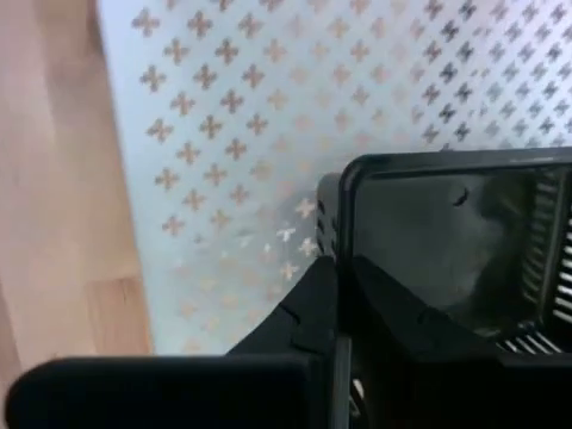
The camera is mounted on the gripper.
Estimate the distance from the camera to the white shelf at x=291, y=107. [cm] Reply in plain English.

The white shelf at x=291, y=107 sits 13.4 centimeters from the camera.

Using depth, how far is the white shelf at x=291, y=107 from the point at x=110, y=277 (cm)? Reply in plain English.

A string stretched from the white shelf at x=291, y=107 to the point at x=110, y=277 would measure 19.7 centimeters.

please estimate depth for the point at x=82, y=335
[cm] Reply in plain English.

The point at x=82, y=335 lies at roughly 27.3 centimeters from the camera.

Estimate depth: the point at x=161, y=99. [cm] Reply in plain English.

From the viewpoint of this photo, the point at x=161, y=99 is 12.8 centimeters away.

